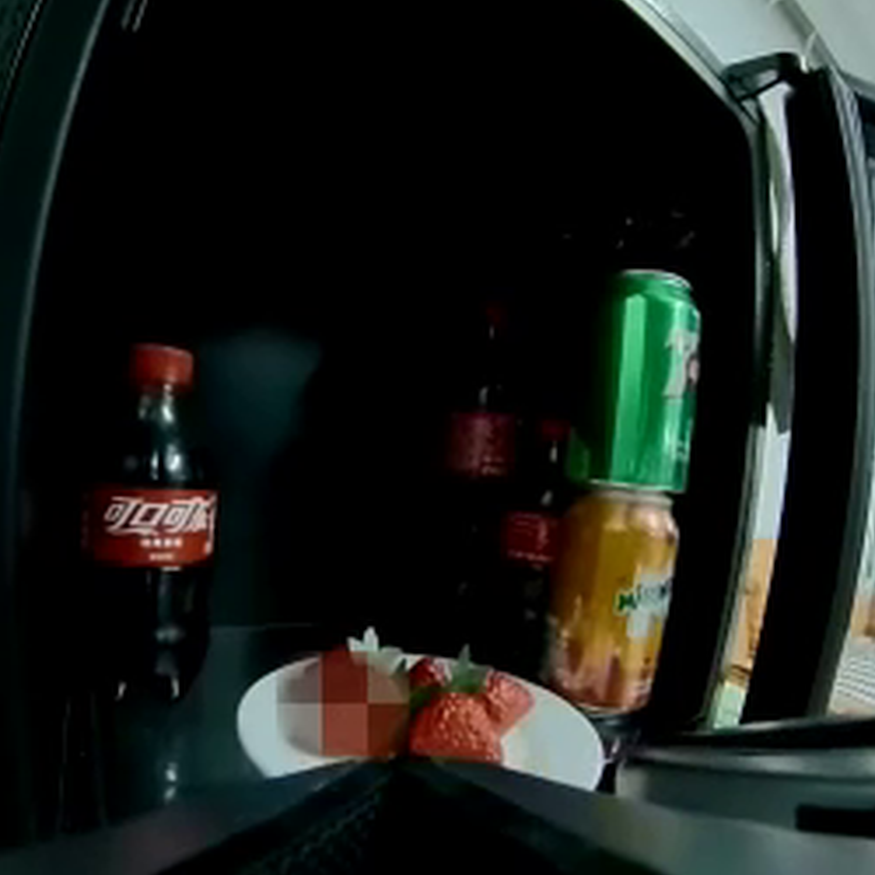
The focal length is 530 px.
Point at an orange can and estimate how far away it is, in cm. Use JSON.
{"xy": [603, 617], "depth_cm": 25.2}
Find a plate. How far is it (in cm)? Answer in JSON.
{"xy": [558, 747], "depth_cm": 19.6}
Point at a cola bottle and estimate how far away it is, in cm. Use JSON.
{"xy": [152, 505], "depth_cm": 20.6}
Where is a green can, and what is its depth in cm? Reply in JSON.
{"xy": [649, 323], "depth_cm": 23.4}
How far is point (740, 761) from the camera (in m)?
0.100
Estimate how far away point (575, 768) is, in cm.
18.2
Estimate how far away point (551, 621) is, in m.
0.277
